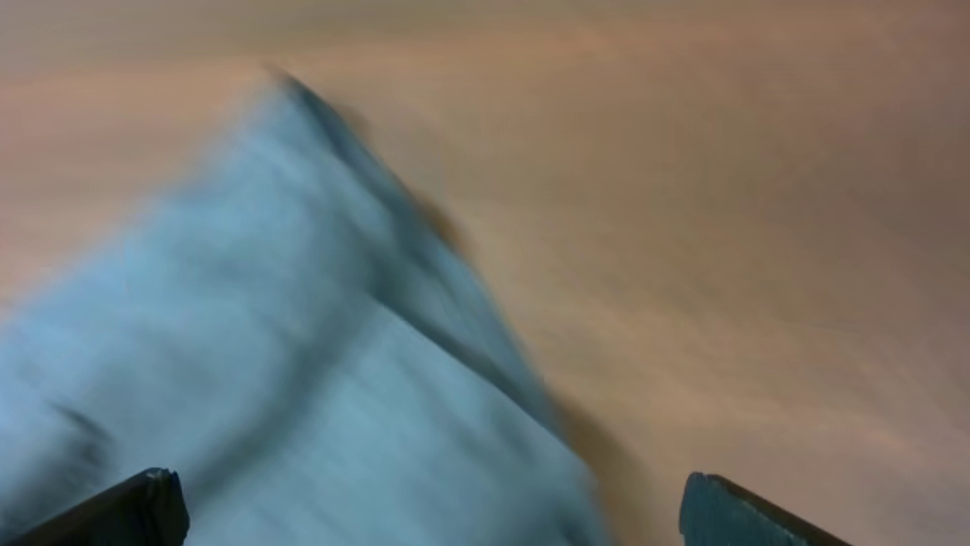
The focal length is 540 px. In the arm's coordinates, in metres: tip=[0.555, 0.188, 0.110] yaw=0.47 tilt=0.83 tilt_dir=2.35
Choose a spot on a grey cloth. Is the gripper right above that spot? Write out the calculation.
Grey cloth: pixel (267, 351)
Going straight down, the gripper lands at: (532, 500)
Gap right in the image ≈ -0.122 m
Gap up in the image ≈ 0.064 m
Image right, in the arm's axes = (cos(yaw), sin(yaw)) = (cos(0.47), sin(0.47)) = (0.892, 0.453)
Image up, in the arm's axes = (-sin(yaw), cos(yaw)) = (-0.453, 0.892)
Move = gap right * image right + gap up * image up = -0.122 * (0.892, 0.453) + 0.064 * (-0.453, 0.892) = (-0.138, 0.002) m
Target = tip + move = (0.555, 0.188) + (-0.138, 0.002) = (0.417, 0.190) m
Distance to move = sqrt((-0.138)^2 + 0.002^2) = 0.138 m
Lined up (within 0.02 m)? 0.138 >= 0.02, so no
